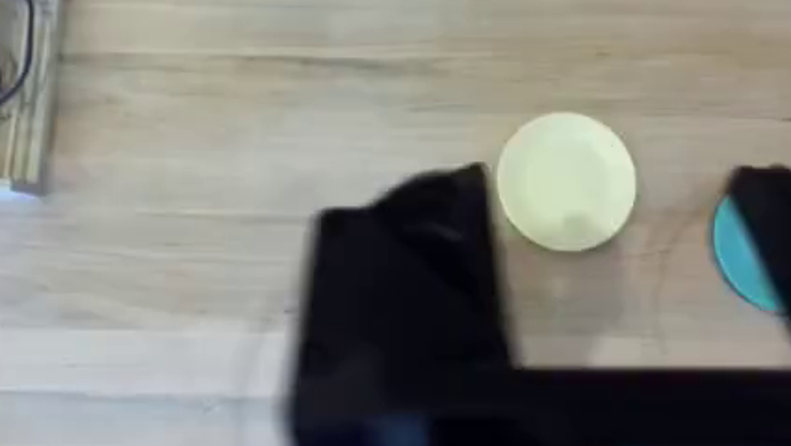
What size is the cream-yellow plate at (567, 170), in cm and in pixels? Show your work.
Real size ≈ 11.3 cm
Edges: (498, 182), (635, 182)
Size in pixels = 635 - 498 = 137 px
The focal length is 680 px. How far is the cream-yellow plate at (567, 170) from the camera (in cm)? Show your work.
Distance from the camera = focal length · real size / size in pixels = 680 · 11.3 / 137 = 56.1 cm
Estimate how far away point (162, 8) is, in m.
0.593
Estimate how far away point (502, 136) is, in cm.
57.4
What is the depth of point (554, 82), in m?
0.585
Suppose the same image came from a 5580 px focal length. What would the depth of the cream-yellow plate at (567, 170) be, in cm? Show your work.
Distance from the camera = focal length · real size / size in pixels = 5580 · 11.3 / 137 = 460.2 cm
